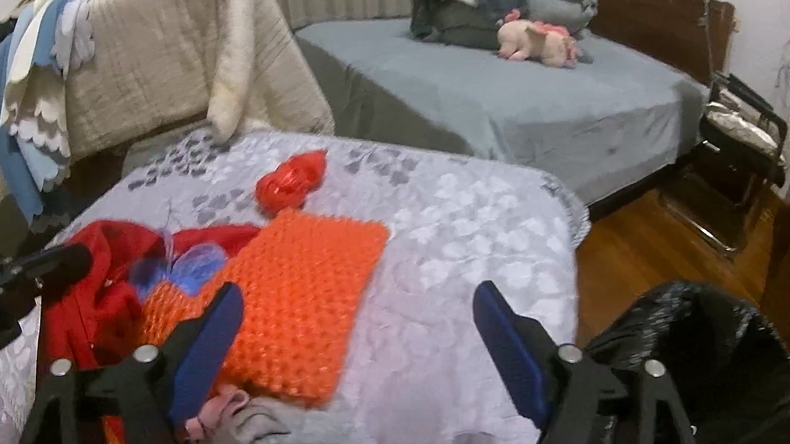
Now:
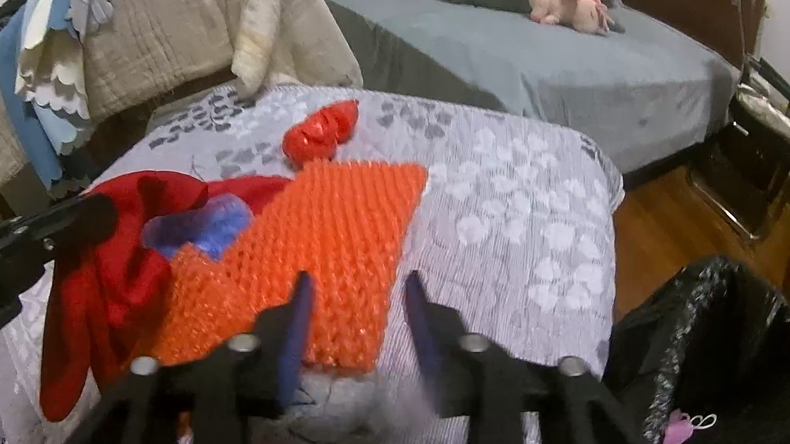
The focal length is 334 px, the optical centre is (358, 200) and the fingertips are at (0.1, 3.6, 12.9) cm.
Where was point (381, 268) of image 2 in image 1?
[343, 314]
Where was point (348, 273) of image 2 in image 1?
[312, 318]
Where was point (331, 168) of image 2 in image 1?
[300, 218]
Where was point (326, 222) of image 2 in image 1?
[294, 270]
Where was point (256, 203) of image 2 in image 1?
[231, 249]
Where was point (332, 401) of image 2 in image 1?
[304, 430]
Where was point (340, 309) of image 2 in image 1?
[304, 348]
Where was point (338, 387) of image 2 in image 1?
[308, 417]
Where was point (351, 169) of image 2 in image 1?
[318, 220]
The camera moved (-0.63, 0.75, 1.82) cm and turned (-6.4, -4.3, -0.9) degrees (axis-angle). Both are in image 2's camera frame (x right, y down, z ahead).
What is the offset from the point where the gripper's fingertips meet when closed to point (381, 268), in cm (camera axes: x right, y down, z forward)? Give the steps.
Match in image 1: (343, 314)
Lens distortion: too large to triangulate
Depth: about 15.4 cm
Right of the camera = (x - centre x) * depth / focal length = (381 - 358) * 15.4 / 334 = 1.1 cm
Down from the camera = (y - centre y) * depth / focal length = (268 - 200) * 15.4 / 334 = 3.1 cm
From the fingertips = (right, down, depth) - fingertips = (1.1, 3.1, 15.4) - (0.1, 3.6, 12.9) = (1.0, -0.5, 2.5) cm
Would the fingertips close on that exact spot? no
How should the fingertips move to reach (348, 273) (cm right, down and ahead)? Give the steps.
Match in image 1: (312, 318)
Lens distortion: too large to triangulate
Depth: about 15.1 cm
Right of the camera = (x - centre x) * depth / focal length = (348 - 358) * 15.1 / 334 = -0.5 cm
Down from the camera = (y - centre y) * depth / focal length = (273 - 200) * 15.1 / 334 = 3.3 cm
From the fingertips = (right, down, depth) - fingertips = (-0.5, 3.3, 15.1) - (0.1, 3.6, 12.9) = (-0.6, -0.3, 2.2) cm
Would the fingertips close on that exact spot? no
